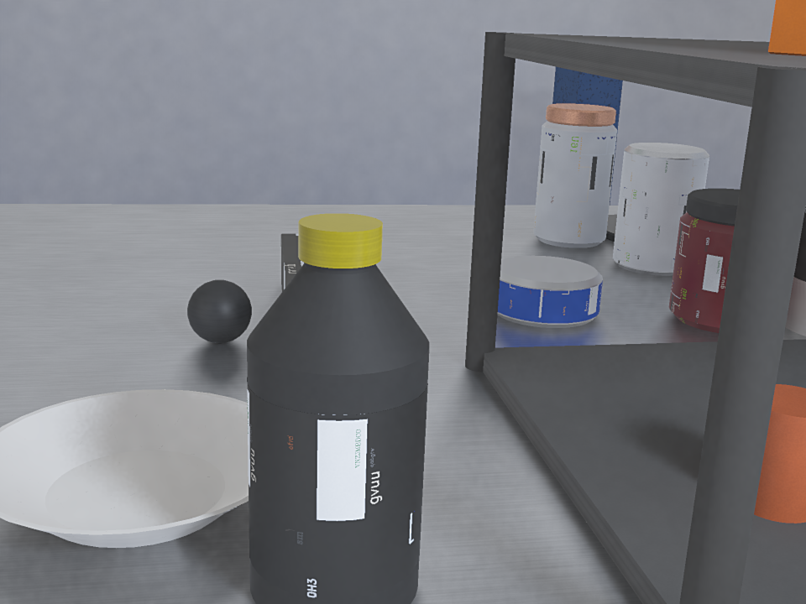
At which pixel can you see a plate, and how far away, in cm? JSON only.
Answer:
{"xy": [125, 466], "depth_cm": 45.8}

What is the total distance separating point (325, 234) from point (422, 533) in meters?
0.161

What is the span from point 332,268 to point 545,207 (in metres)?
0.633

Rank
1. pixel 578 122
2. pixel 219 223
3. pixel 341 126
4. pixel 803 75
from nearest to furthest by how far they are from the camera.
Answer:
pixel 803 75, pixel 578 122, pixel 219 223, pixel 341 126

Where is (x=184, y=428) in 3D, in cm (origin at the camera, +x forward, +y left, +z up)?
(48.5, 11.2, -6.5)

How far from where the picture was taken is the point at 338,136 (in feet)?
11.738

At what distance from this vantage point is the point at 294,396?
0.324 metres

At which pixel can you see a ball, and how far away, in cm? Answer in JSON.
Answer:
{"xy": [219, 311], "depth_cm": 61.5}

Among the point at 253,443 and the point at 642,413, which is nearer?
the point at 253,443

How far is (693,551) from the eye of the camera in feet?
1.026

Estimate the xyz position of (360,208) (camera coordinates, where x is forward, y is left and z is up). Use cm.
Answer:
(107.8, 4.8, 10.7)

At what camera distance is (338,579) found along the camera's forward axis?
342 mm

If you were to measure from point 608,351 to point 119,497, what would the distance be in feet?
1.071

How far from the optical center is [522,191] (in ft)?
12.256

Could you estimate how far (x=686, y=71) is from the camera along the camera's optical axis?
0.331 m

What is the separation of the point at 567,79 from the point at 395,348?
2461 millimetres

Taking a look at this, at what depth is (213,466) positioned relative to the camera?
0.462 m

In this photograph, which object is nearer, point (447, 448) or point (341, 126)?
point (447, 448)

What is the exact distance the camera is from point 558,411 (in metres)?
0.520
